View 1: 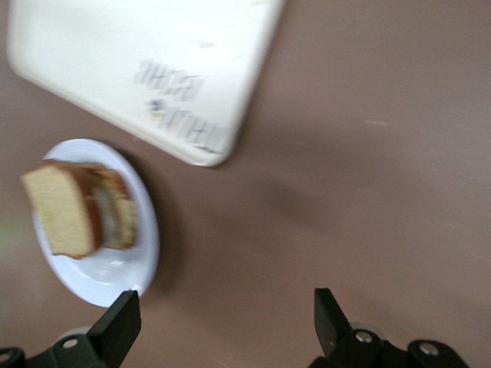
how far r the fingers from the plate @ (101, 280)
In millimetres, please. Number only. 302
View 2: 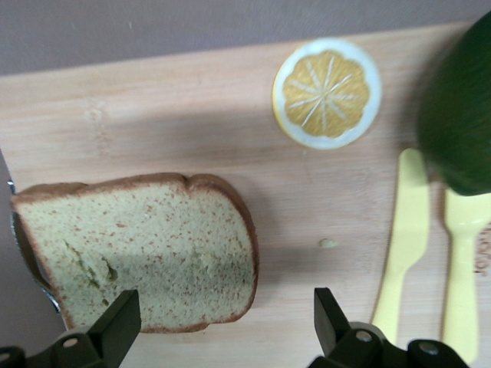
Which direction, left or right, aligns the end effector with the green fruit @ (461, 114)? right
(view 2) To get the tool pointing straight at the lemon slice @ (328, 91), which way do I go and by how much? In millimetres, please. right by 56; up by 110
